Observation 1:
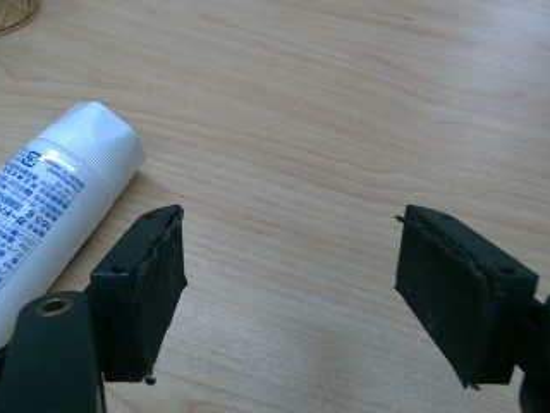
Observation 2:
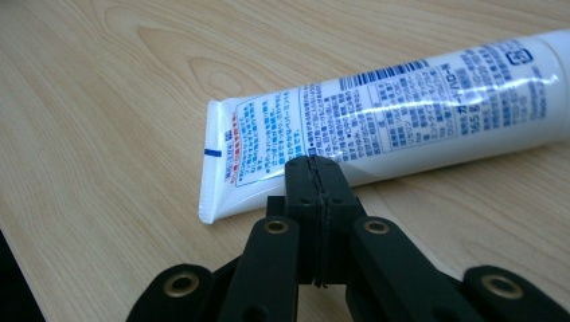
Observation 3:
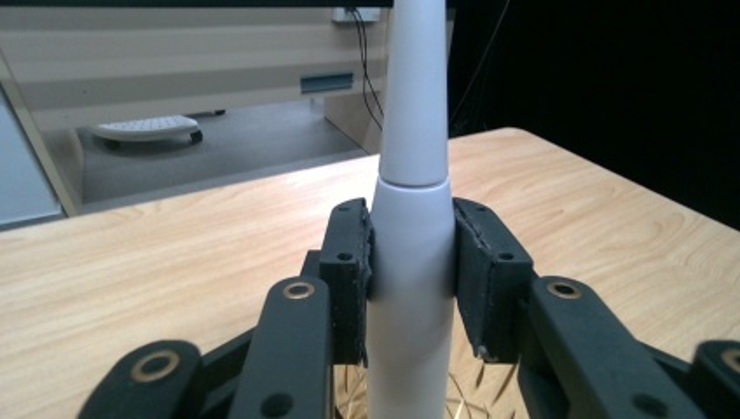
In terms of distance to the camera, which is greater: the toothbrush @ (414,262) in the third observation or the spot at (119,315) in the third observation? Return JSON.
{"answer": "spot at (119,315) in the third observation"}
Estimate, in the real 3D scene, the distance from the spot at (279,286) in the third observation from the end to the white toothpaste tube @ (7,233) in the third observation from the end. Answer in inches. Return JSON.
{"answer_in": 3.9}
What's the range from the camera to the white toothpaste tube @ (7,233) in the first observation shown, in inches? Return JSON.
{"answer_in": 4.7}
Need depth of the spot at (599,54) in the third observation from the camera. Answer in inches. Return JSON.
{"answer_in": 39.9}
